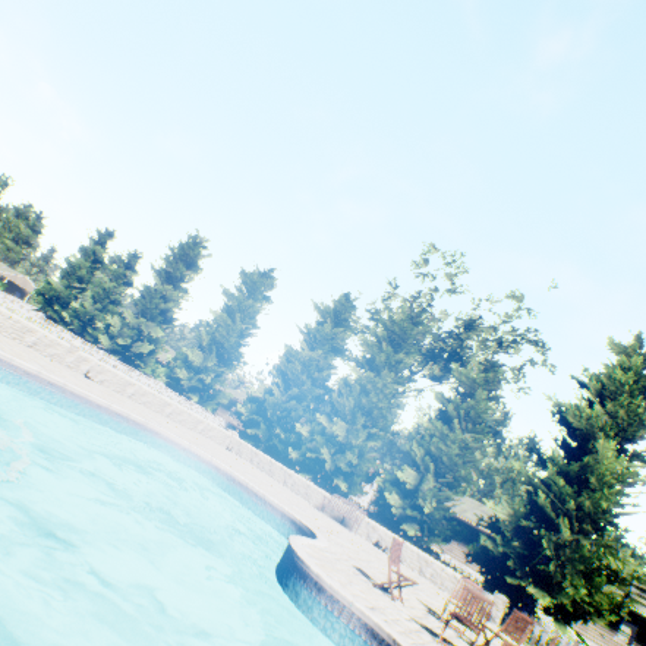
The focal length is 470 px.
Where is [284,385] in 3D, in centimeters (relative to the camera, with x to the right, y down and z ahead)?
(-254, 406, 2929)

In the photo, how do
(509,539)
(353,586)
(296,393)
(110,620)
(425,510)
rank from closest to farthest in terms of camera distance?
1. (110,620)
2. (353,586)
3. (509,539)
4. (425,510)
5. (296,393)

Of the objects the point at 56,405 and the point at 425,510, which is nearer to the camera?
the point at 56,405

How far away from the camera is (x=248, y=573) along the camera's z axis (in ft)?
44.7

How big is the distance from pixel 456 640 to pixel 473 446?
1449cm

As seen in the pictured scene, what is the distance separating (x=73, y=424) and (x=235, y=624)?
23.9 ft

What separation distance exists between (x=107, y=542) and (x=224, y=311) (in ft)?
74.3

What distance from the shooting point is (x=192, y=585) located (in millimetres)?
11279

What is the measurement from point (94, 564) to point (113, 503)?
4848mm

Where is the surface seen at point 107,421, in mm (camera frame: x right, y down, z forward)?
(-6866, 3144, 14106)

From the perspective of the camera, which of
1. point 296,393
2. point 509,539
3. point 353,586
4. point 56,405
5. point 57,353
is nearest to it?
point 353,586

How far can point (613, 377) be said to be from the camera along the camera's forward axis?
2129 cm

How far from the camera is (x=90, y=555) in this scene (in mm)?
9487

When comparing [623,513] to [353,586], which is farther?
[623,513]

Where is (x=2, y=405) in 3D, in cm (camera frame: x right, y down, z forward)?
(-855, 220, 1156)

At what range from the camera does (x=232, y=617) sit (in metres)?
10.8

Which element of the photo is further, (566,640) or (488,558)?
(488,558)

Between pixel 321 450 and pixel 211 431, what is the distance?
6.10 m

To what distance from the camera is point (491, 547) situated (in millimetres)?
20375

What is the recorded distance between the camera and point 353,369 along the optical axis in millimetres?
26143

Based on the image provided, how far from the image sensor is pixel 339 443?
2444 cm

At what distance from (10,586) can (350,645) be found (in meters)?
5.48

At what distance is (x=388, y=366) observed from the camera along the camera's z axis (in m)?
26.3
